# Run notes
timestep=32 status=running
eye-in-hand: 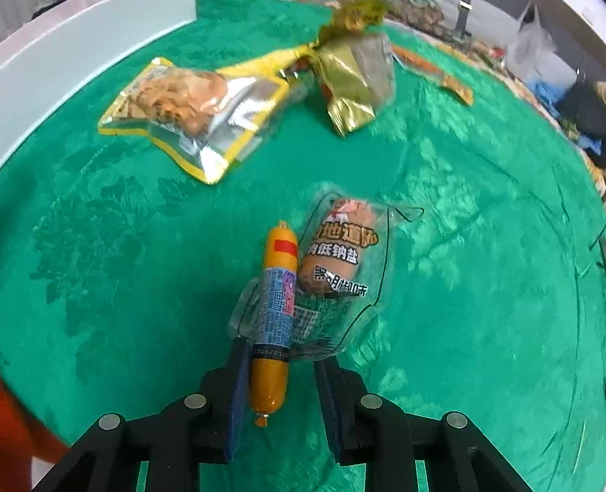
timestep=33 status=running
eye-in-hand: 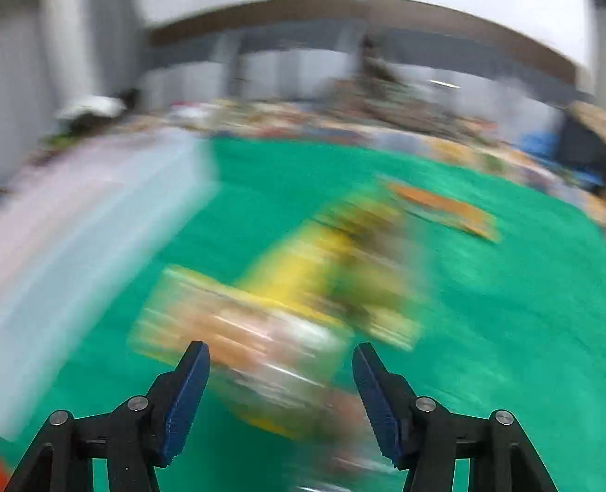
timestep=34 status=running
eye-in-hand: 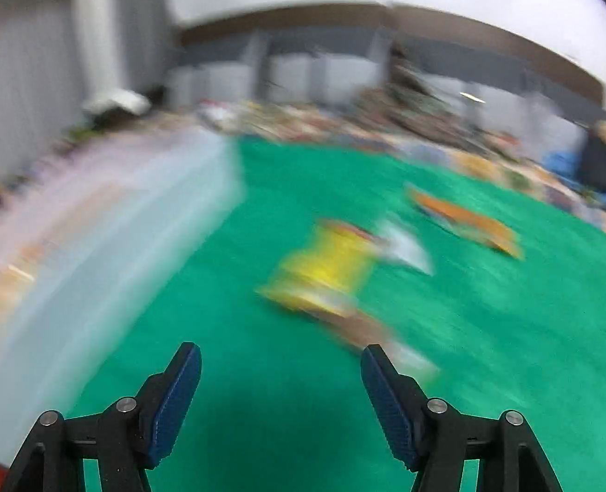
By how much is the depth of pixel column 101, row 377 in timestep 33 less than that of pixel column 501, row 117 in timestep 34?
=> 28.0 inches
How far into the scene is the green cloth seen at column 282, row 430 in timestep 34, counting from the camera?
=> 6.4 inches
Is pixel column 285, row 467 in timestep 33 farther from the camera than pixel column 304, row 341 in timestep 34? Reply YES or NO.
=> NO
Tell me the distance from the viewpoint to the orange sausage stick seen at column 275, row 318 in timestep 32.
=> 4.8 inches
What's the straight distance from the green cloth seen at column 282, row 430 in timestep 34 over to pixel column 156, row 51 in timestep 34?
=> 82.0 inches
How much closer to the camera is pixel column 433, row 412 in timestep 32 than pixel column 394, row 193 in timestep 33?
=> 10.8 inches
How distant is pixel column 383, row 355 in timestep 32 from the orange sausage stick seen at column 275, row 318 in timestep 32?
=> 2.8 inches
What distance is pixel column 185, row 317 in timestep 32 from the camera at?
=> 5.6 inches
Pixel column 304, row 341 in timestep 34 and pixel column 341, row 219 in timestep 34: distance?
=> 6.9 inches
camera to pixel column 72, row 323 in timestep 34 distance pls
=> 7.8 inches
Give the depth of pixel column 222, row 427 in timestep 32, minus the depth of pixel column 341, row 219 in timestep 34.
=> -11.2 inches
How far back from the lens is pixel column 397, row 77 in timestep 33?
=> 40.4 inches
